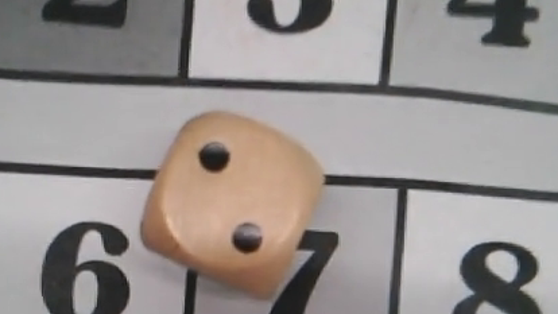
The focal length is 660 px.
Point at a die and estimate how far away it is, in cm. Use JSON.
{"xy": [236, 190], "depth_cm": 11.9}
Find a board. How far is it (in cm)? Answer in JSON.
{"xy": [479, 289], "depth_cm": 14.8}
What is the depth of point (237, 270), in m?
0.120
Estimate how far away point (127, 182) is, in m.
0.148
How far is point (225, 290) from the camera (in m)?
0.147
